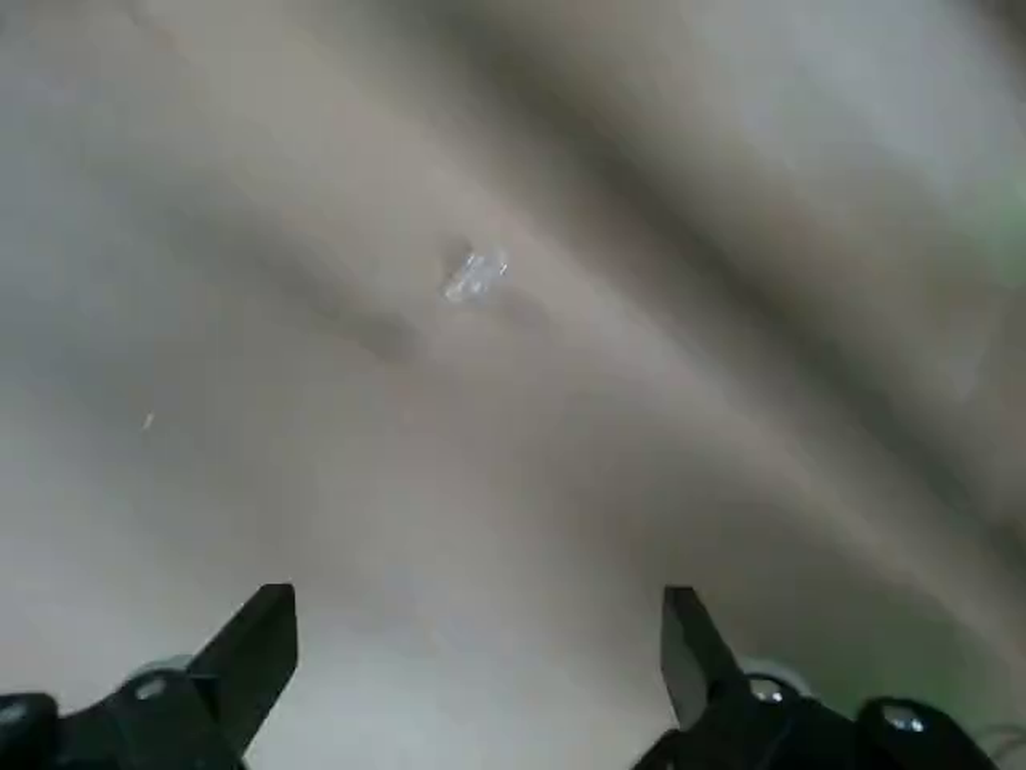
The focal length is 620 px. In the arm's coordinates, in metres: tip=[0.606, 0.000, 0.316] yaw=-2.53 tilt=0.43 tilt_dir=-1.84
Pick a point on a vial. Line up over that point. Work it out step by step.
Vial: at (478, 275)
Spot straight below the gripper: (366, 523)
Offset right in the image ≈ 0.082 m
Offset up in the image ≈ 0.195 m
Image right, in the arm's axes = (cos(yaw), sin(yaw)) = (cos(-2.53), sin(-2.53)) = (-0.819, -0.574)
Image up, in the arm's axes = (-sin(yaw), cos(yaw)) = (0.574, -0.819)
Move = offset right × image right + offset up × image up = 0.082 × (-0.819, -0.574) + 0.195 × (0.574, -0.819) = (0.045, -0.207) m
Target = tip + move = (0.606, 0.000) + (0.045, -0.207) = (0.651, -0.207) m
Distance to move = √(0.045² + (-0.207)²) = 0.212 m
Lined up before the move (within 0.02 m)? 0.212 ≥ 0.02, so no
